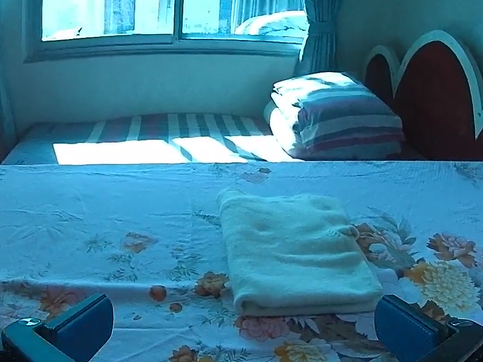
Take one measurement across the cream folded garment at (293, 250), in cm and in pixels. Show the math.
Actual span ~ 18.8 cm
Edges: (226, 254), (360, 248)
Span in pixels = sqrt((360 - 226)**2 + (254 - 248)**2) = 134 px
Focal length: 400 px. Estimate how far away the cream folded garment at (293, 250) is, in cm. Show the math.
Depth = focal length * actual span / span in pixels = 400 * 18.8 / 134 = 56.1 cm
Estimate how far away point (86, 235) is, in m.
0.596
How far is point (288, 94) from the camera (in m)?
2.002
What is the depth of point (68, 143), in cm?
183.0
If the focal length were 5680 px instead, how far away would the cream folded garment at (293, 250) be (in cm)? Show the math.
Depth = focal length * actual span / span in pixels = 5680 * 18.8 / 134 = 796.9 cm
